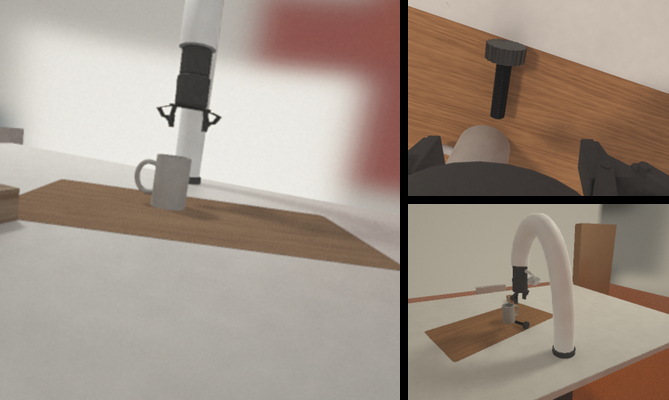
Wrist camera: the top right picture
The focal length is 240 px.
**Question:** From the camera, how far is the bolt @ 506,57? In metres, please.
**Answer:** 0.208 metres

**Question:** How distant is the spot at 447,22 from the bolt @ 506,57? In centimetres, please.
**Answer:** 7.6 centimetres

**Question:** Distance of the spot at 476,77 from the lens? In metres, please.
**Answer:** 0.256 metres

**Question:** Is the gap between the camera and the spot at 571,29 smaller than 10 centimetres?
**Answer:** Nope

